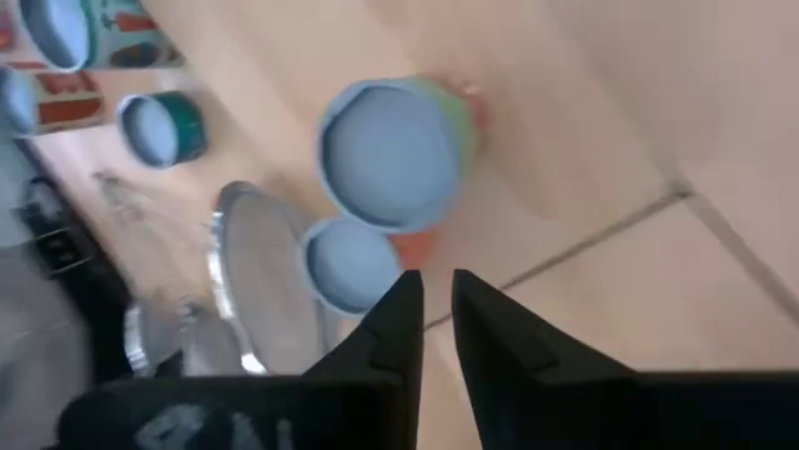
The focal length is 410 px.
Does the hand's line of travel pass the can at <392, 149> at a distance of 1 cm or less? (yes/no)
no
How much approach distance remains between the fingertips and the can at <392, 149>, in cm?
6.5 cm in the pointing direction.
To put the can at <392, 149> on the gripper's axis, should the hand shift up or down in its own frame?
It's up in the gripper's frame.
